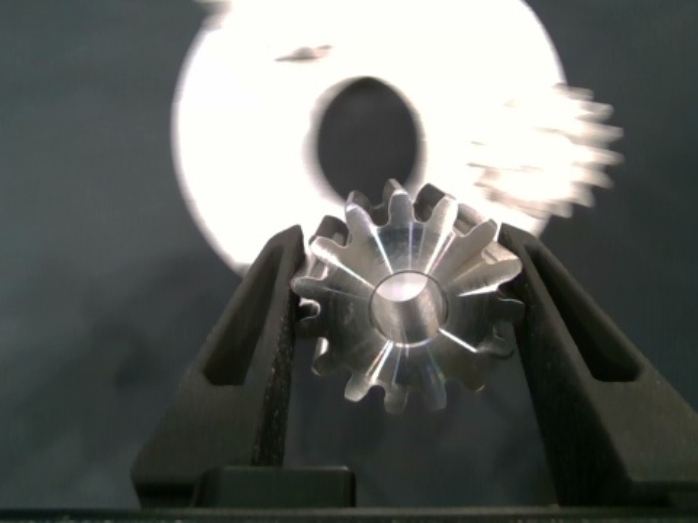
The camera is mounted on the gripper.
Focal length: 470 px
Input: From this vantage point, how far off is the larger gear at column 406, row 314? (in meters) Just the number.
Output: 0.099
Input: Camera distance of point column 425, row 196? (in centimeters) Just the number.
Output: 10.2
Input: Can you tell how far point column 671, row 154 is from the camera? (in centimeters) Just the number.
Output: 18.0
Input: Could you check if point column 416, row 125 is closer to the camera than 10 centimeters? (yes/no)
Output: No
